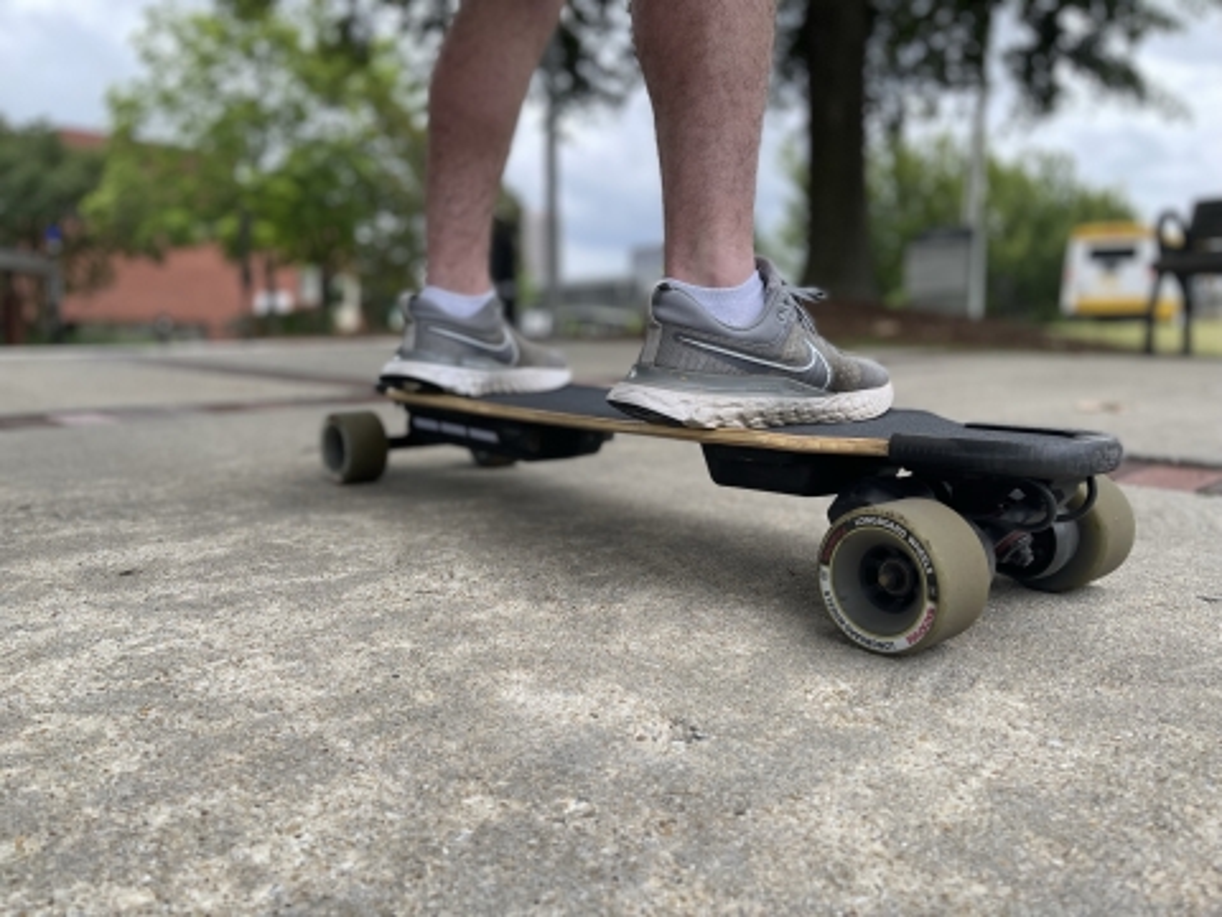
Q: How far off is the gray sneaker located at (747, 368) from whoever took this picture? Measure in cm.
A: Depth: 163.7 centimetres.
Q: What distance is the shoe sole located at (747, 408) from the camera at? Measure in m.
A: I'd estimate 1.612 metres.
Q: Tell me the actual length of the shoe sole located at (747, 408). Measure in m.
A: Roughly 0.272 metres.
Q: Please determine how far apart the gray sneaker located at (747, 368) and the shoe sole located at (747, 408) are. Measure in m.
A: The distance is about 0.048 metres.
